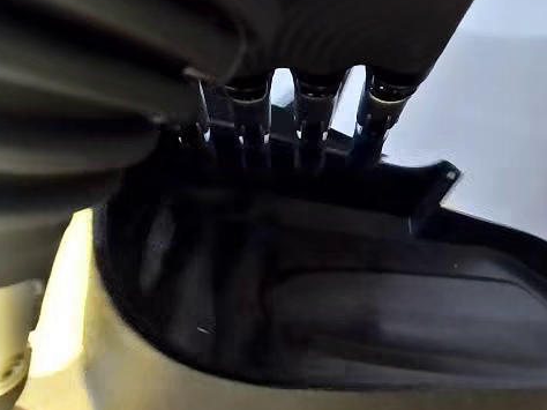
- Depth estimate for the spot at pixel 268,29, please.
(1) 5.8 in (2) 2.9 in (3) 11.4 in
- 2
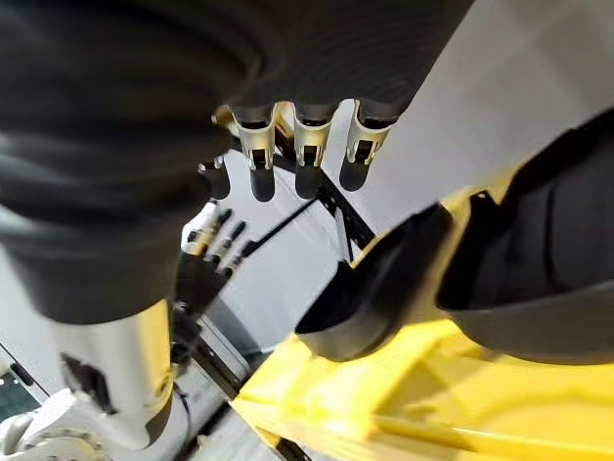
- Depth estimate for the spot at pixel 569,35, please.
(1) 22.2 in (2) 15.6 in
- 1
